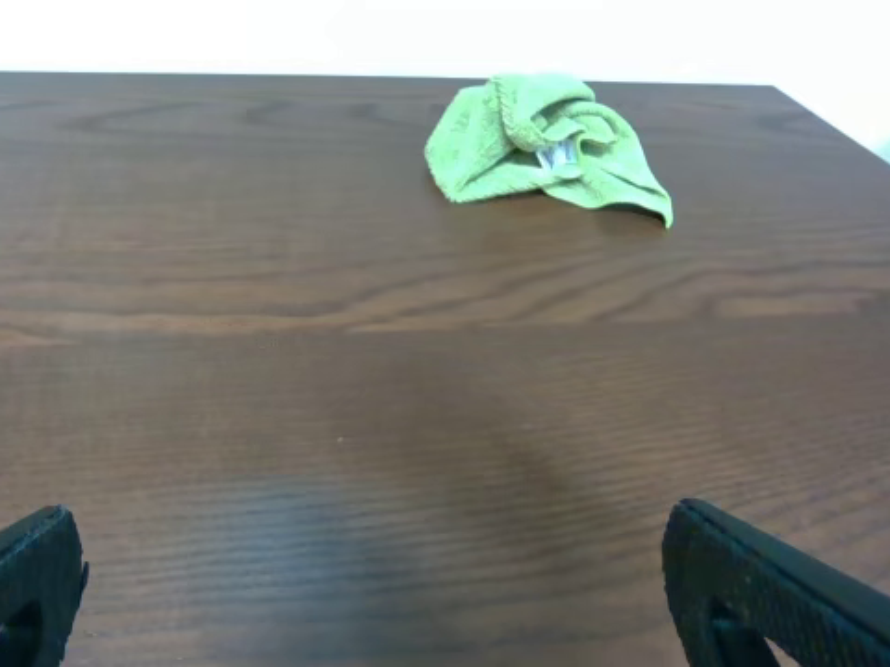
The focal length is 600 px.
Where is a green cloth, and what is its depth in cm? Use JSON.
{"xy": [527, 138], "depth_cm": 39.3}
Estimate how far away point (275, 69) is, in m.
0.580
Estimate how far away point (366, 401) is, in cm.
29.4
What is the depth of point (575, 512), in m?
0.258
